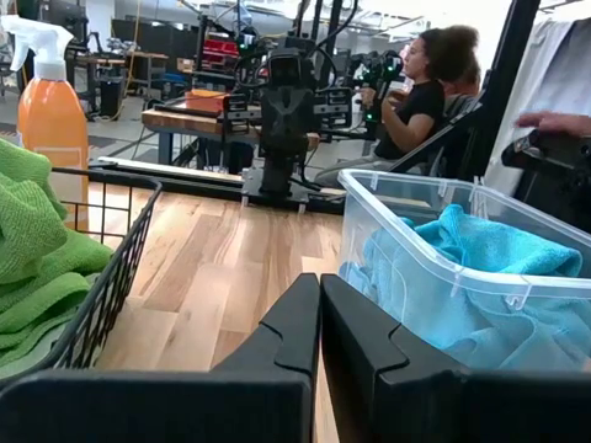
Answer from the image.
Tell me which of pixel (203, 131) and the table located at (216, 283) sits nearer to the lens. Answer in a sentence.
Measured from the camera, the closer of pixel (203, 131) and the table located at (216, 283) is the table located at (216, 283).
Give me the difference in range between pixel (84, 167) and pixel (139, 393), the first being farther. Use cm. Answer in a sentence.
Measured from the camera, pixel (84, 167) sits behind pixel (139, 393) by 47.0 cm.
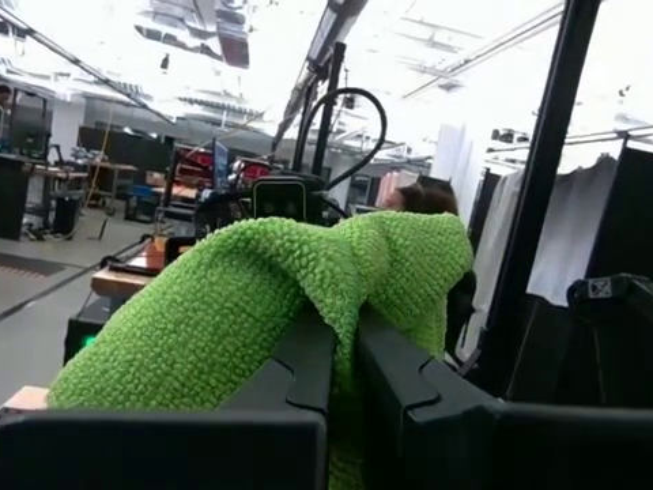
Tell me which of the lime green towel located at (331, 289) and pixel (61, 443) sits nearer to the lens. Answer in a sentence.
Measured from the camera, the closer of the lime green towel located at (331, 289) and pixel (61, 443) is pixel (61, 443).
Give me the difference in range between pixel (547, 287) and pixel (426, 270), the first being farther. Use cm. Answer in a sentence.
Measured from the camera, pixel (547, 287) sits behind pixel (426, 270) by 288.5 cm.
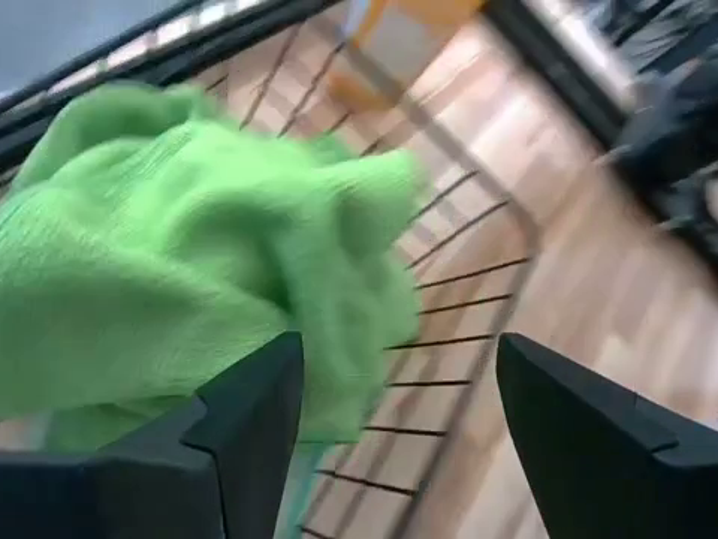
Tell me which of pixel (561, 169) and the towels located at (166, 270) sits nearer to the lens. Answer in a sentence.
Measured from the camera, the closer of pixel (561, 169) and the towels located at (166, 270) is the towels located at (166, 270).
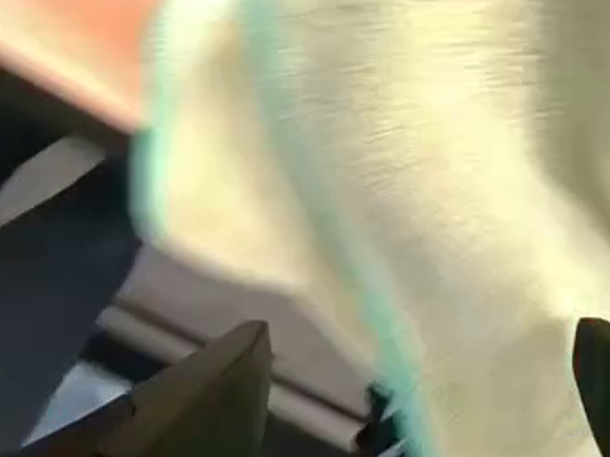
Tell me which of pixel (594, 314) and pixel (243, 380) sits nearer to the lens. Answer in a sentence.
Measured from the camera, the closer of pixel (594, 314) and pixel (243, 380) is pixel (243, 380).
